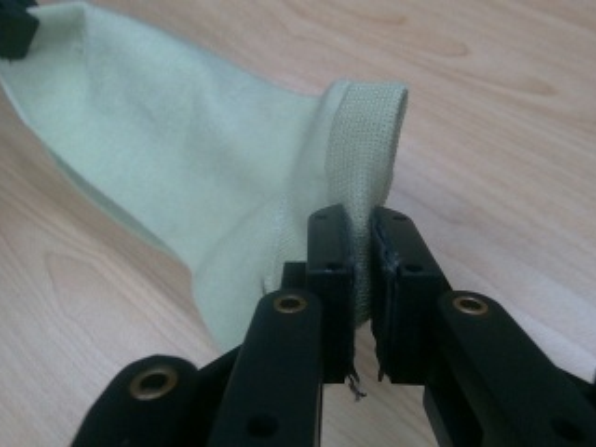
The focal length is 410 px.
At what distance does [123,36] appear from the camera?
0.160 metres

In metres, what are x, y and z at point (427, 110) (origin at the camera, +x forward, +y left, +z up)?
(0.210, -0.068, 0.059)

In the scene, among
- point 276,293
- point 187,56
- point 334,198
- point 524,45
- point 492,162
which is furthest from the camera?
point 524,45

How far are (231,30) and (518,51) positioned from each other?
167mm

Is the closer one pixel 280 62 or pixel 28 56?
pixel 28 56

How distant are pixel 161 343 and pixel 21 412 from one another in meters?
0.062

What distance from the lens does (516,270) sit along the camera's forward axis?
0.173 metres

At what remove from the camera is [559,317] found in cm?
16.4

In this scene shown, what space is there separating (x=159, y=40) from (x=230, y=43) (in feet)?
0.296

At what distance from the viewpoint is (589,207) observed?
18.1 cm

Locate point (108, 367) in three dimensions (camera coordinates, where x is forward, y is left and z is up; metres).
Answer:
(0.175, 0.080, -0.061)

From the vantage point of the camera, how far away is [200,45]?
0.244m

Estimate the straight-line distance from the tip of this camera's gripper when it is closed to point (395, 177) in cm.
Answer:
9.6

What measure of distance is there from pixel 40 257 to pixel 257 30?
0.172 metres

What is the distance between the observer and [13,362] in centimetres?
18.0

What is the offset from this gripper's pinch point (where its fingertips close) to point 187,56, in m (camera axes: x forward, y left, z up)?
(0.049, 0.057, 0.072)

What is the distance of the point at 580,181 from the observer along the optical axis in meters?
0.186

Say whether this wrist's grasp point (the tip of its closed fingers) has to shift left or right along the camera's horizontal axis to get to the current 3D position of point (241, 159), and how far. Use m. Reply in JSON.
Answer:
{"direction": "left", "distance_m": 0.035}

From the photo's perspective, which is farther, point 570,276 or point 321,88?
point 321,88

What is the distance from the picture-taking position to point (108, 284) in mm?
190

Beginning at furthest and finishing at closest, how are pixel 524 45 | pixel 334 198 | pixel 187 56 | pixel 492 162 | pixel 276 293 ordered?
1. pixel 524 45
2. pixel 492 162
3. pixel 187 56
4. pixel 334 198
5. pixel 276 293

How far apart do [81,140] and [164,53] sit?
0.178 feet

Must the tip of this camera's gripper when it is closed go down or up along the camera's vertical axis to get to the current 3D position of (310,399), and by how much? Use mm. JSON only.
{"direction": "down", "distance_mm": 16}

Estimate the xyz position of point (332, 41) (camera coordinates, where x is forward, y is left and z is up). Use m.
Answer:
(0.235, -0.020, 0.106)

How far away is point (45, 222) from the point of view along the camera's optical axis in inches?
8.14

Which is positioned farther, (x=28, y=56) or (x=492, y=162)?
(x=492, y=162)
